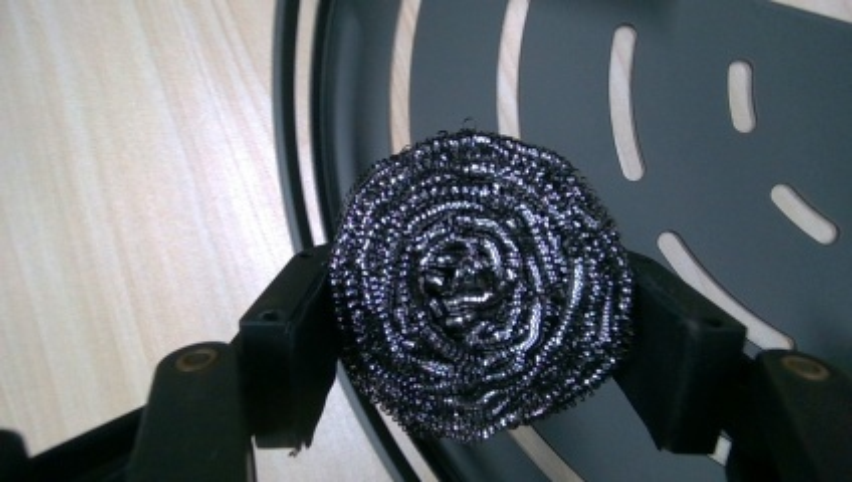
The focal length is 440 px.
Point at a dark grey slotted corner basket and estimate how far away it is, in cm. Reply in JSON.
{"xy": [714, 165], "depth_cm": 15.3}
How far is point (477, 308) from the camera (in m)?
0.06
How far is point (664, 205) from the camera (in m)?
0.15
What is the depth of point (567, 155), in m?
0.16
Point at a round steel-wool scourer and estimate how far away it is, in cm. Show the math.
Position in the image: (481, 270)
Endpoints: (424, 141), (526, 422)
Size in pixels = sqrt((526 - 424)^2 + (422 - 141)^2) = 299 px
Real size ≈ 4.6 cm
Depth = focal length * real size / size in pixels = 440 * 4.6 / 299 = 6.8 cm
